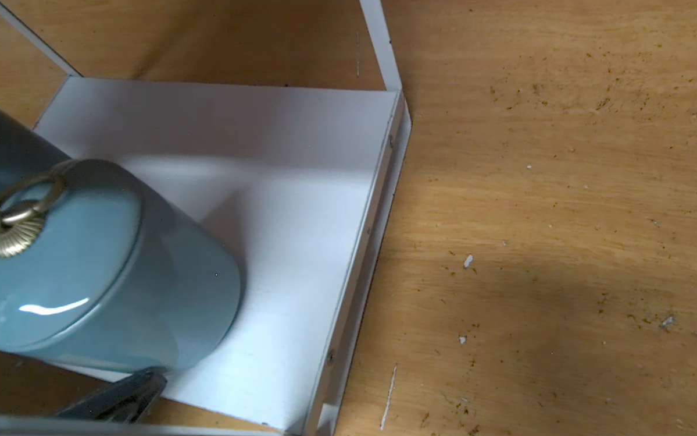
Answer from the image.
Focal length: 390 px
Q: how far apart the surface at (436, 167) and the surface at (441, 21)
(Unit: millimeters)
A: 134
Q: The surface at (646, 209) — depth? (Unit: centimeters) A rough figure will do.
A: 21
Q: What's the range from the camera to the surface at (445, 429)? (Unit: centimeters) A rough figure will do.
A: 19
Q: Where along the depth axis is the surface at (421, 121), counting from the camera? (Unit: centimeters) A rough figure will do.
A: 29
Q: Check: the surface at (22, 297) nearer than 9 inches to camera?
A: yes
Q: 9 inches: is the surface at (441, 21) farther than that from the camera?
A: yes
